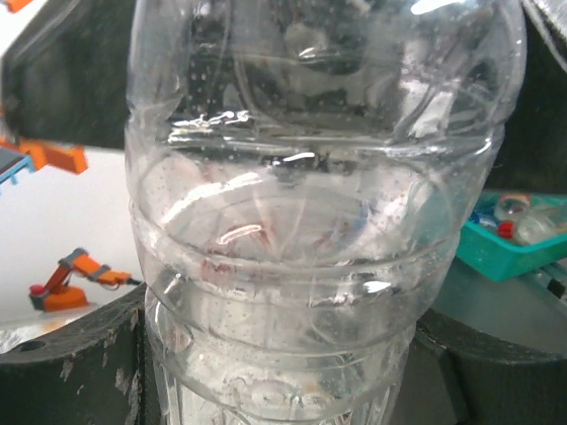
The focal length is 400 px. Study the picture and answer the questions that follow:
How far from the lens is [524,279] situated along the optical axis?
794mm

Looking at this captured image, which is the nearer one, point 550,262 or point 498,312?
point 498,312

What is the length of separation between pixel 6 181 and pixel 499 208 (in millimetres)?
883

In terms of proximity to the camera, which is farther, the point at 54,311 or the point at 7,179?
the point at 54,311

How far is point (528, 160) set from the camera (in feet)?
0.303

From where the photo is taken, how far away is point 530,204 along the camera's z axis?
0.792m

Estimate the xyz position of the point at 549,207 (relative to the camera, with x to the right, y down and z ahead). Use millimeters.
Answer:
(528, -9, 804)

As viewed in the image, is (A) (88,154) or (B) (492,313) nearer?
(A) (88,154)

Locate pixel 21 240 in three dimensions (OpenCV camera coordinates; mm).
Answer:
(-441, 47, 643)

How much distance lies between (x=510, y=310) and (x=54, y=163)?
813 millimetres

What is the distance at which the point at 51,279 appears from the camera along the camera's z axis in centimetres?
69.4

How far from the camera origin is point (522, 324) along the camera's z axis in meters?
0.689

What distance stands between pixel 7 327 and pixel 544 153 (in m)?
0.790

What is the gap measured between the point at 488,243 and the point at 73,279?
0.763 metres

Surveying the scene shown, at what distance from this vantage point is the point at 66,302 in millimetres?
726

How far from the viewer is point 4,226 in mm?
623

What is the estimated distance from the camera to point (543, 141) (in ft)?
0.287
